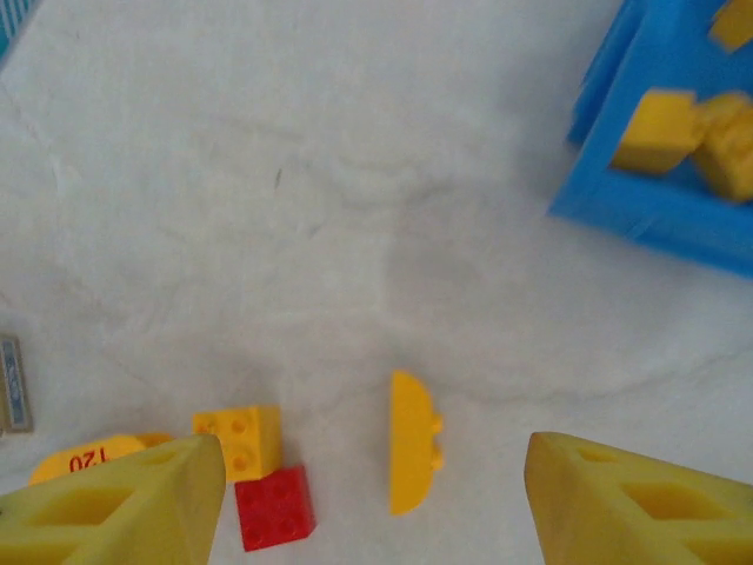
If the small red brick @ (274, 506) were nudged slightly to the right in the image, would the gap between it and the yellow half-round brick @ (412, 441) in the photo shrink?
Yes
Scanning the picture right to left like Arabic text, which would you reach first, the yellow half-round brick @ (412, 441) or the yellow square brick @ (241, 438)?
The yellow half-round brick
A stop to keep the small red brick @ (274, 506) from being dragged toward the gripper should go on which side of the small red brick @ (274, 506), right or left, in the camera's view?
Right
From the camera's perspective, should a hand pushing the yellow square brick @ (241, 438) sideways toward the gripper start on its right or left side?
Left
